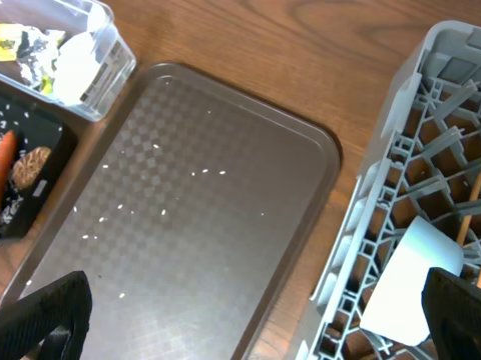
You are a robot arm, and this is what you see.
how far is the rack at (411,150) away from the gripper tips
Around 35.4 centimetres

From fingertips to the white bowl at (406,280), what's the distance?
Around 20.2 centimetres

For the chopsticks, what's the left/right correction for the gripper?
Right 25.0 centimetres

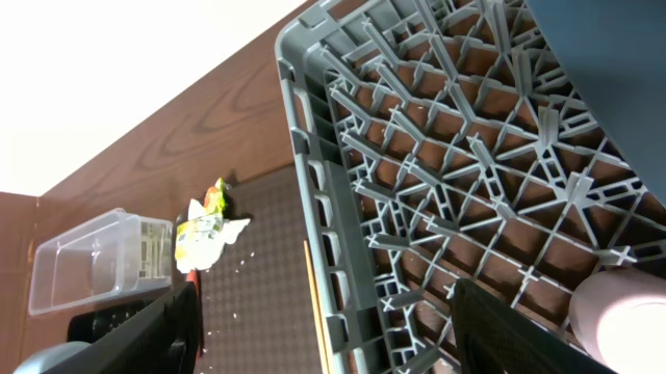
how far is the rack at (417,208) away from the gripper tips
Around 27.1 centimetres

